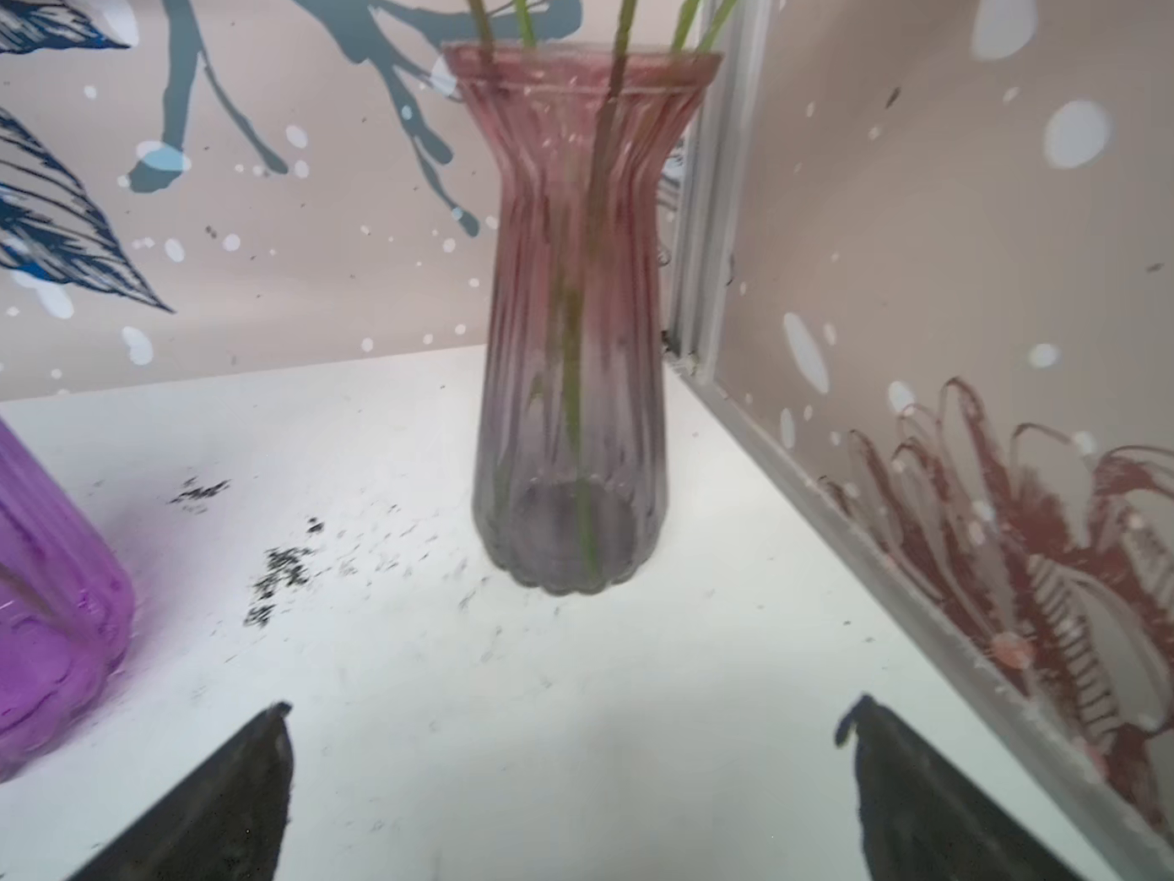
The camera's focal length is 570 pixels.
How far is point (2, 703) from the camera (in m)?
0.190
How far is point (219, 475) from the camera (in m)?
0.346
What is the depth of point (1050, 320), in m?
0.245
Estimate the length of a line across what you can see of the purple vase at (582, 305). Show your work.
Real span ≈ 21.2 cm
Opposite edges: (582, 46), (582, 590)
Apparent span = 590 − 46 = 544 px
